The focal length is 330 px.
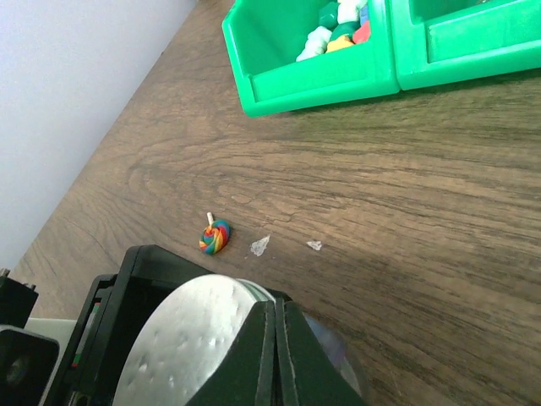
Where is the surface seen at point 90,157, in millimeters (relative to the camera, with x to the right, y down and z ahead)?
(-318, -81, 586)

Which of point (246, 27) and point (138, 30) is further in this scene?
point (138, 30)

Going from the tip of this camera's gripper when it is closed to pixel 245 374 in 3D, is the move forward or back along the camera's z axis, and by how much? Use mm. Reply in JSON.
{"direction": "back", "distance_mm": 37}

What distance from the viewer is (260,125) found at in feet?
0.938

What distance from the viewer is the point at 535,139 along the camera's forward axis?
5.59 inches

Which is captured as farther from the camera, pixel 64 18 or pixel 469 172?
pixel 64 18

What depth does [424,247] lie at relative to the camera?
149mm

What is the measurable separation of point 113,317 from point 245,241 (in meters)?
0.095

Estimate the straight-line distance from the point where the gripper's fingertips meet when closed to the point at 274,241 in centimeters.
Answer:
11.4

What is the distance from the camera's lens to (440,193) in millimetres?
157

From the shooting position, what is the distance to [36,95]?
565 mm

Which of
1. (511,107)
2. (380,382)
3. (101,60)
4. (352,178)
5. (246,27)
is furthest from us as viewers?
(101,60)

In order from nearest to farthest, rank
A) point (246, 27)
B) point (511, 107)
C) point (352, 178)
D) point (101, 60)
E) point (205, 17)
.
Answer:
point (511, 107) < point (352, 178) < point (246, 27) < point (205, 17) < point (101, 60)

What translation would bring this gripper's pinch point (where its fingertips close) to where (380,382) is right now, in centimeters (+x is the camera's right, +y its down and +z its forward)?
(4.4, 3.9, 3.8)

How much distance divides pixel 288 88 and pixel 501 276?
157 millimetres

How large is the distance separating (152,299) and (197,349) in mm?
73

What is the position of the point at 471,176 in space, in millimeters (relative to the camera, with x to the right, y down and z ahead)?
(94, -12, 152)

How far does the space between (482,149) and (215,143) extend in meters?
0.229

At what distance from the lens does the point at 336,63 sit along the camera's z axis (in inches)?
7.32

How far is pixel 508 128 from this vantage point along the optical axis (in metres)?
0.152

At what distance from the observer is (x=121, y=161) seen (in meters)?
0.472

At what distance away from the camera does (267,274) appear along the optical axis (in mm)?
199

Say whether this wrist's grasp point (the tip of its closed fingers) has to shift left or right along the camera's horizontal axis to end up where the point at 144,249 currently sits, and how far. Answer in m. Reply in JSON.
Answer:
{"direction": "left", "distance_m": 0.067}

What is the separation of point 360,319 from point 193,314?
0.078 meters

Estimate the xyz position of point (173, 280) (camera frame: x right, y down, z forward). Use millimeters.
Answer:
(-47, 38, 162)

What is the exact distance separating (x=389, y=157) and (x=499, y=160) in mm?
53

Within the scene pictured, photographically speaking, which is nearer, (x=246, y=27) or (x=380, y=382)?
(x=380, y=382)
